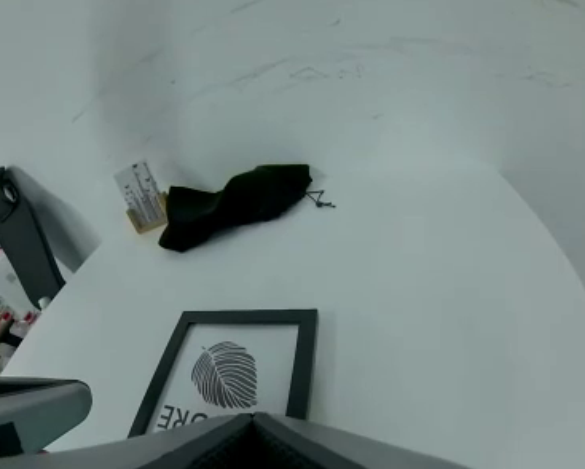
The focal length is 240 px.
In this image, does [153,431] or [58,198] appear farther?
[58,198]

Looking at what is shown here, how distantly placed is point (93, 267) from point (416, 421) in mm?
642

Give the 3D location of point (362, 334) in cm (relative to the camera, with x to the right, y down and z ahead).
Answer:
(6.5, 8.5, 20.0)

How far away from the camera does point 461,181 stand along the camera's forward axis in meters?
0.383

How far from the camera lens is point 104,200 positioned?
61.7 centimetres

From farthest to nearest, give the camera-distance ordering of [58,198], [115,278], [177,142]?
[58,198] → [177,142] → [115,278]

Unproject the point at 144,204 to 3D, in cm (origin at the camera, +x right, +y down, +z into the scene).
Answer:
(-32.9, -8.1, 49.2)

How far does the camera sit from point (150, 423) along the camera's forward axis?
0.146 meters

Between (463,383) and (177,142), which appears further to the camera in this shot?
(177,142)

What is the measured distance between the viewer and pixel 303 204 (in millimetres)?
411

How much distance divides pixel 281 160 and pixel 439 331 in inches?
15.63

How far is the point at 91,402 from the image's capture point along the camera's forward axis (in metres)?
0.101

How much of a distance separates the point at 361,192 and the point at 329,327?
0.260 m

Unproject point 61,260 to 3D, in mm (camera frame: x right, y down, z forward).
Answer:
(-1146, 65, 883)

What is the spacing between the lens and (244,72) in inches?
15.55

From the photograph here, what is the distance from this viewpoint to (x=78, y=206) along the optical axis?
649 millimetres

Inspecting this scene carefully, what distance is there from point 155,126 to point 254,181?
28.3 centimetres

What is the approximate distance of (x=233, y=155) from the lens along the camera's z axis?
0.490 m

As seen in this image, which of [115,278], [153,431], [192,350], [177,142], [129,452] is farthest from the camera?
[177,142]

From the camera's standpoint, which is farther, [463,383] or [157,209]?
[157,209]

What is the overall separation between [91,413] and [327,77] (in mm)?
574

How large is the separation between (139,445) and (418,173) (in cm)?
49.9

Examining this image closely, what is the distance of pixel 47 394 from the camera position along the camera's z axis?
0.072 m
